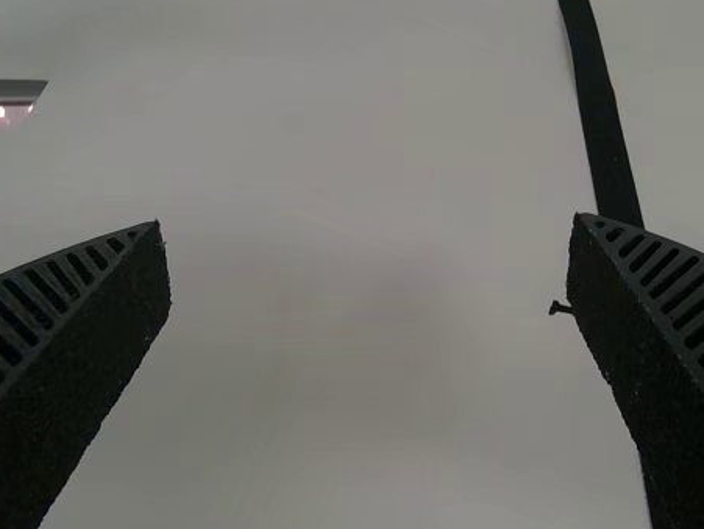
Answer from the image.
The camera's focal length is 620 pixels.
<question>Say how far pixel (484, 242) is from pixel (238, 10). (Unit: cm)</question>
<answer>27.9 cm</answer>
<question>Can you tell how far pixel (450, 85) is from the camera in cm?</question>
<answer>41.0 cm</answer>
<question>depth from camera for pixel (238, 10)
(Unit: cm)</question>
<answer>47.1 cm</answer>
